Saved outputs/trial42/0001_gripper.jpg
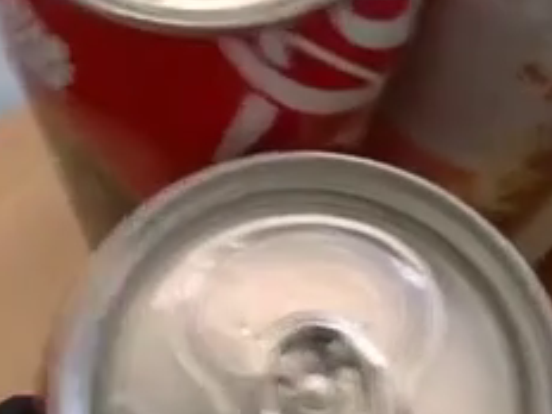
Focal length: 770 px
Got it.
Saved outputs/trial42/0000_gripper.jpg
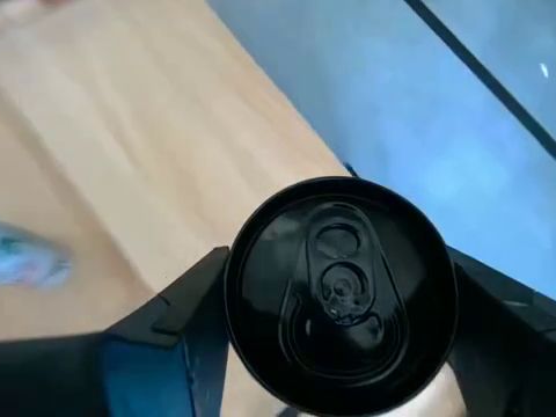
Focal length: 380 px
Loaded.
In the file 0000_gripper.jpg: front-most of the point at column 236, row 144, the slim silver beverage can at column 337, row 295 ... the slim silver beverage can at column 337, row 295
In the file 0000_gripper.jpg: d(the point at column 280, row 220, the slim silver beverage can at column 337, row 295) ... 2 cm
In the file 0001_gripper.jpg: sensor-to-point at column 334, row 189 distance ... 9 cm
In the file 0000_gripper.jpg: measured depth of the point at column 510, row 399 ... 7 cm
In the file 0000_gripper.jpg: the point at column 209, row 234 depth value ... 32 cm
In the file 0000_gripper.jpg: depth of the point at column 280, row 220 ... 10 cm
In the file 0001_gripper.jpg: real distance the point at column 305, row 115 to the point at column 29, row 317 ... 12 cm
